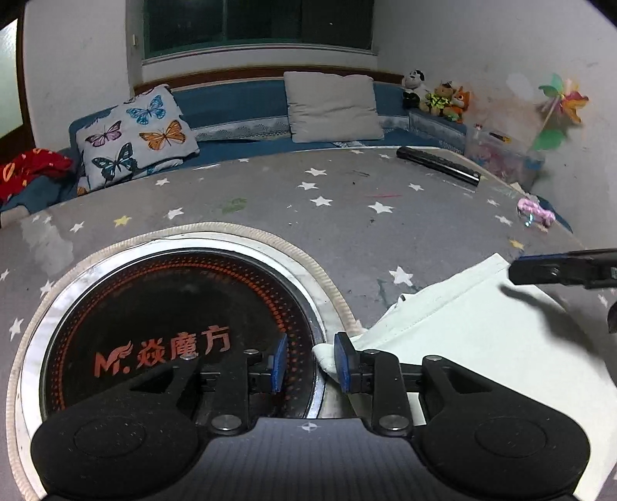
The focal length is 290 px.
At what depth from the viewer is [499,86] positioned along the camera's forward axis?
3.878ft

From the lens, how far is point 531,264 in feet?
0.528

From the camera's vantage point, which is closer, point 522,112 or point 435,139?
point 522,112

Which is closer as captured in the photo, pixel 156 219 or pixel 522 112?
pixel 156 219

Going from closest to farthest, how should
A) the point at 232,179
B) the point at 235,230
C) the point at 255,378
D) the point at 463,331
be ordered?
the point at 255,378
the point at 463,331
the point at 235,230
the point at 232,179

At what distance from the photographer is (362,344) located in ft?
0.541

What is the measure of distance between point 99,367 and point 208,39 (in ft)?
8.520

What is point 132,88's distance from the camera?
1312 millimetres

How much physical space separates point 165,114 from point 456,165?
1.426 meters

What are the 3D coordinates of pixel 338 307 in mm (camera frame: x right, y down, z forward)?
(21, 28, 220)

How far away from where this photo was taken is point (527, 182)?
1.143 m

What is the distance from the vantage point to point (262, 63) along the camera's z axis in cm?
188.0

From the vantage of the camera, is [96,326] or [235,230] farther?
[235,230]

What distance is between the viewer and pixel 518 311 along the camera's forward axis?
0.174m

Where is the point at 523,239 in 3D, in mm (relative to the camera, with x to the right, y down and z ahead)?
(289, -42, 311)

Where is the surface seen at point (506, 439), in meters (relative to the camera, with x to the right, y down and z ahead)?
(0.045, 0.039, 0.046)

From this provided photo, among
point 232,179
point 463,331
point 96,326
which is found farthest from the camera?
point 232,179

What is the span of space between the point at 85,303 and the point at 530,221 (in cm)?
59.4

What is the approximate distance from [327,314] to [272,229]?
0.391 feet

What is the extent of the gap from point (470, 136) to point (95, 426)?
1735 millimetres

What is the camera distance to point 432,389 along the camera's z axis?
0.259 ft

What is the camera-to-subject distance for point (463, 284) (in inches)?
7.74

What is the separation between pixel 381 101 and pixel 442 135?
49.8 centimetres
